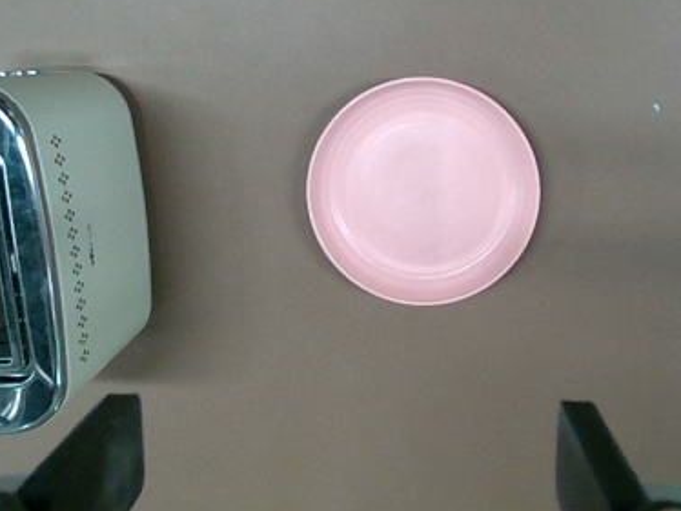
For a 40 centimetres opening, is the pink plate narrow enough? Return a boolean. True
Along the viewing direction, how far away is the pink plate? A rough figure will do. Write numbers in words. Sixty-two centimetres
